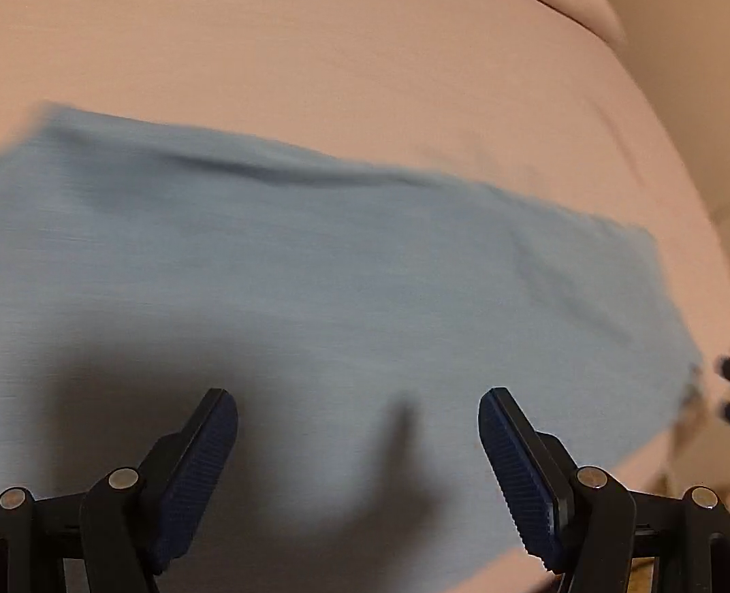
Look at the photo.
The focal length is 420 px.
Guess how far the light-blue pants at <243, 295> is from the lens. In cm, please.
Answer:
15.2
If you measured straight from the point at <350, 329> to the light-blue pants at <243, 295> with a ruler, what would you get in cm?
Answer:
4.4
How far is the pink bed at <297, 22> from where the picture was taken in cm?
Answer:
23.5
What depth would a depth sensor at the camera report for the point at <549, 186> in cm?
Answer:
28.4
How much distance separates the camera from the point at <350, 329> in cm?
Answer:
16.7
